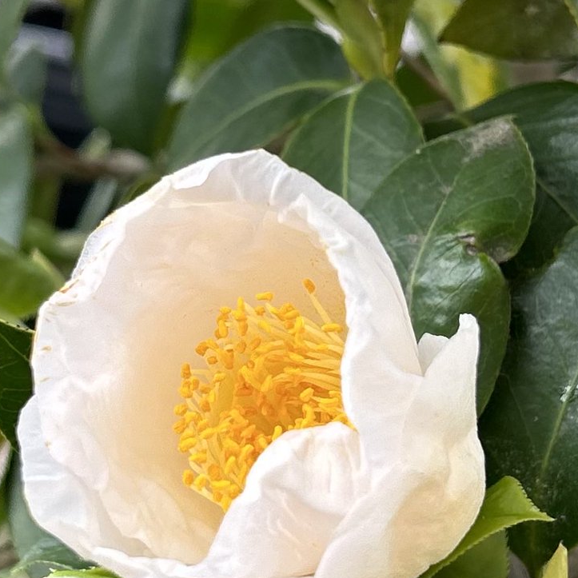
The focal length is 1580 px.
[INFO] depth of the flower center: 11 in
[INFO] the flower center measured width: 1 in
